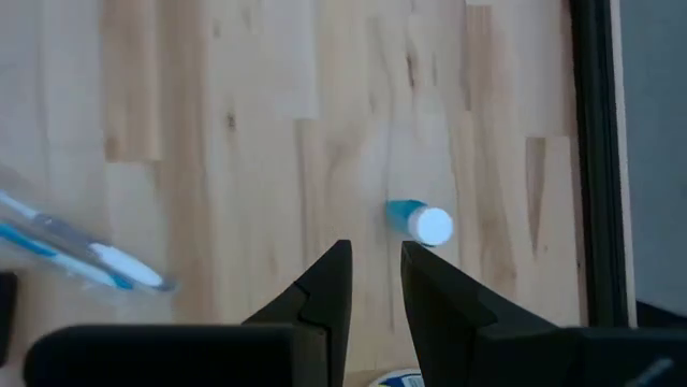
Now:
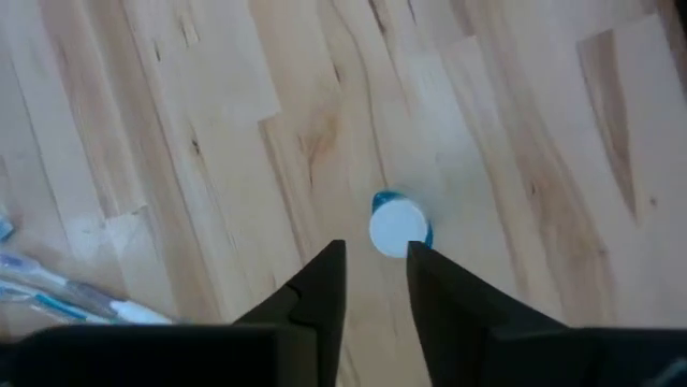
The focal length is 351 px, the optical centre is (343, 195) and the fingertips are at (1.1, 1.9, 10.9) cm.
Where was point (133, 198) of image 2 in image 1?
[146, 151]
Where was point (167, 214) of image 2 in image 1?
[182, 174]
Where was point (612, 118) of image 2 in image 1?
[536, 190]
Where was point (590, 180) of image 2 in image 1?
[516, 226]
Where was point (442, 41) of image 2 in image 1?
[450, 108]
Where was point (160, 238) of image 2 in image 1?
[166, 193]
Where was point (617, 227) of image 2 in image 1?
[525, 260]
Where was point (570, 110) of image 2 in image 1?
[514, 178]
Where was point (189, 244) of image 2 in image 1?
[197, 206]
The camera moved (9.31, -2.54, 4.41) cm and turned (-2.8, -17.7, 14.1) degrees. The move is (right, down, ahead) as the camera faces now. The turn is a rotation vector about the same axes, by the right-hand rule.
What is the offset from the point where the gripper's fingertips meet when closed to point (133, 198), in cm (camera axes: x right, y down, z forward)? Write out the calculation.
In image 1: (146, 151)
Lens distortion: small
Corrected for the turn = (146, 151) rotated by (2.8, 17.7, -14.1) degrees = (264, 171)
Parallax in x = 264 - 133 = 131 px
Pixels from centre = 264 - 343 = -79 px
Depth = (focal length * move right - pixels from centre * move ahead) / parallax = (351 * 9.31 - (-79) * 4.41) / 131 = (3267.81 - (-348.39)) / 131 = 3616.2 / 131 = 27.6 cm
Right of the camera ≈ -16.7 cm
Down from the camera ≈ 0.3 cm
Offset = (right, down, depth) - fingertips = (-16.7, 0.3, 27.6) - (1.1, 1.9, 10.9) = (-17.8, -1.6, 16.7) cm
Is that point where the fingertips would close? no
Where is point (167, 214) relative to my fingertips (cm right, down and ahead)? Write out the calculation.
In image 1: (182, 174)
Lens distortion: small
Corrected for the turn = (182, 174) rotated by (2.8, 17.7, -14.1) degrees = (297, 183)
Parallax in x = 297 - 167 = 130 px
Pixels from centre = 297 - 343 = -46 px
Depth = (focal length * move right - pixels from centre * move ahead) / parallax = (351 * 9.31 - (-46) * 4.41) / 130 = (3267.81 - (-202.86)) / 130 = 3470.67 / 130 = 26.7 cm
Right of the camera = (x - centre x) * depth / focal length = (167 - 343) * 26.7 / 351 = -13.4 cm
Down from the camera = (y - centre y) * depth / focal length = (214 - 195) * 26.7 / 351 = 1.4 cm
Offset = (right, down, depth) - fingertips = (-13.4, 1.4, 26.7) - (1.1, 1.9, 10.9) = (-14.5, -0.5, 15.8) cm
Is that point where the fingertips would close? no
